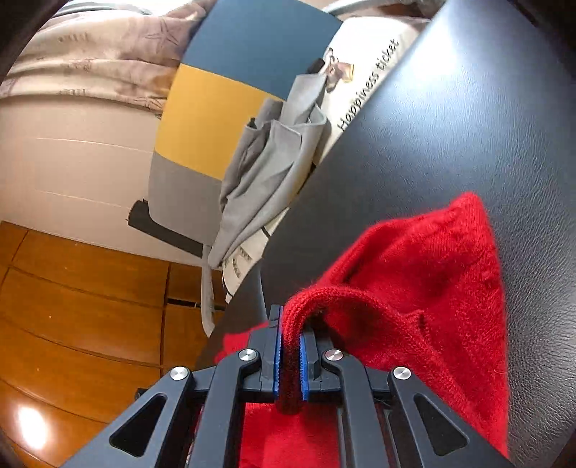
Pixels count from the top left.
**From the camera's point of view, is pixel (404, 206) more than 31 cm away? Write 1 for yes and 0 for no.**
0

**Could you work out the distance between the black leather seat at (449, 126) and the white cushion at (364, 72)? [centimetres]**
Approx. 38.6 cm.

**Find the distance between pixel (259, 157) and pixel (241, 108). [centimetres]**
Approx. 19.7 cm.

